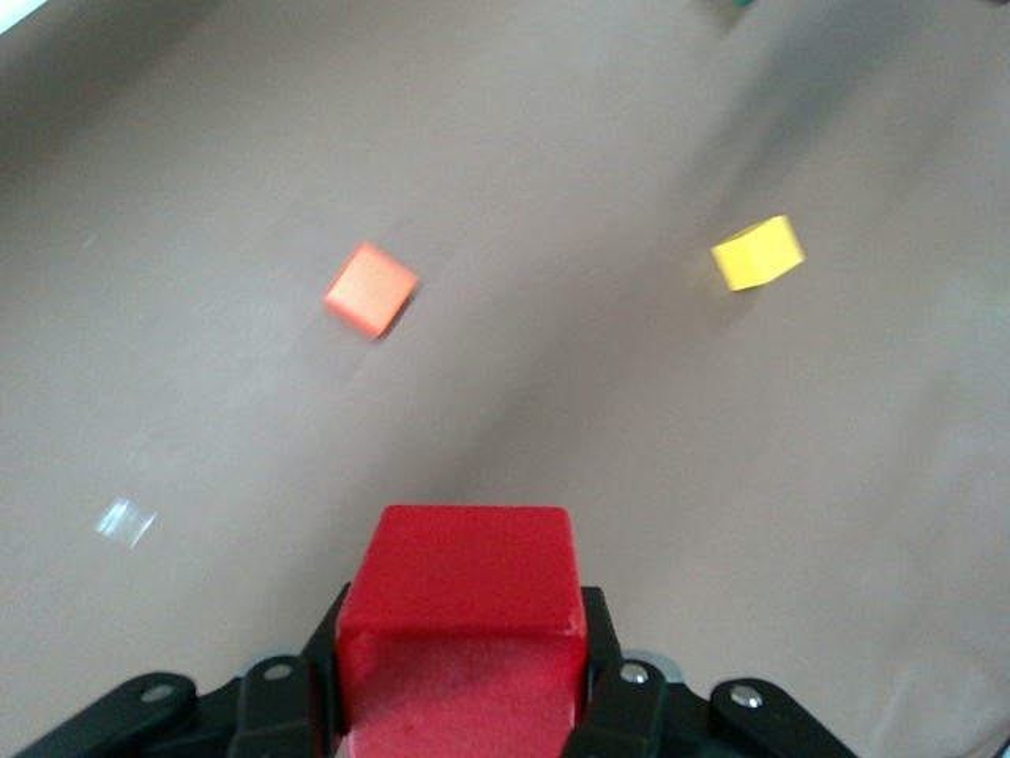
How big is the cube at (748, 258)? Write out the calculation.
Real span ≈ 7.5 cm
Opposite edges: (721, 271), (794, 238)
Span in the image = √((794 - 721)² + (271 - 238)²) = 80 px
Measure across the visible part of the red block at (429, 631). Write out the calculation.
Real span ≈ 5.1 cm
Opposite edges: (336, 631), (586, 631)
Span in the image = 586 - 336 = 250 px
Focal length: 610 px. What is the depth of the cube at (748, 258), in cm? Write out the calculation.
Depth = focal length · real span / span in the image = 610 · 7.5 / 80 = 57.2 cm
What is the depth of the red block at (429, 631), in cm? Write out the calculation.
Depth = focal length · real span / span in the image = 610 · 5.1 / 250 = 12.4 cm
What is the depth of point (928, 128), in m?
0.704
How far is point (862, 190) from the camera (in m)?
0.669
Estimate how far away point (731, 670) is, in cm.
59.8
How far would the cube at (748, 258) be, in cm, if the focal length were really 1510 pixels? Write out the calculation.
Depth = focal length · real span / span in the image = 1510 · 7.5 / 80 = 141.6 cm
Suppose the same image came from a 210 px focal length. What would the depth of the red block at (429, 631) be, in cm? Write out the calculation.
Depth = focal length · real span / span in the image = 210 · 5.1 / 250 = 4.3 cm
